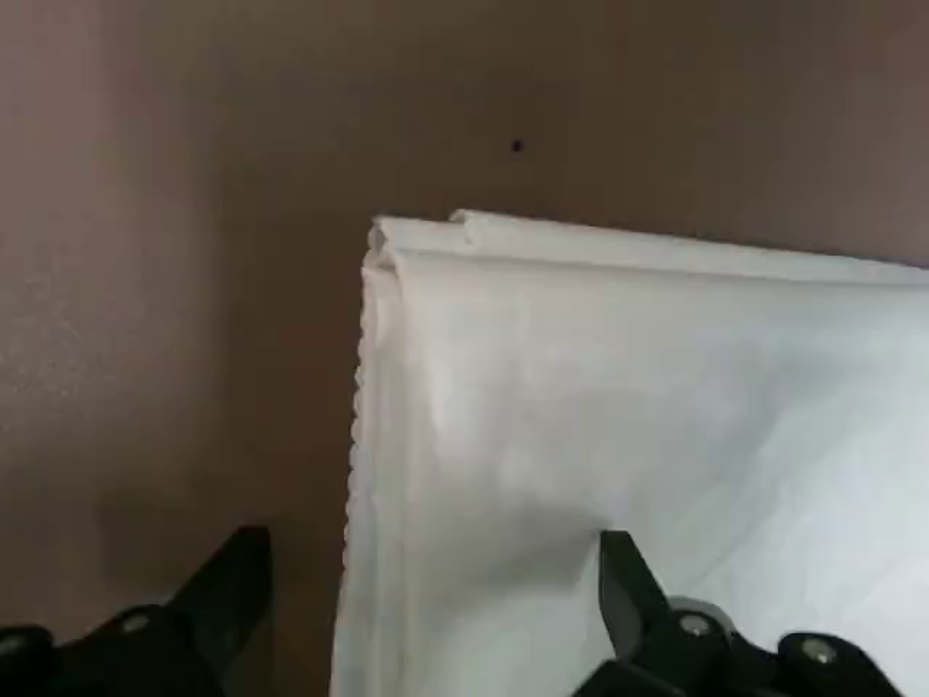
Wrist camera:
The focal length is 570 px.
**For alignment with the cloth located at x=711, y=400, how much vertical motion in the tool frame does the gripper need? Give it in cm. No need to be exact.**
4 cm up

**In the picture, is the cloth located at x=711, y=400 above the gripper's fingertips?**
yes

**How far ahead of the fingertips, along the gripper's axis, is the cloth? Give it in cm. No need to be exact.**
1 cm

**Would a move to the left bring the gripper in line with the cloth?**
no

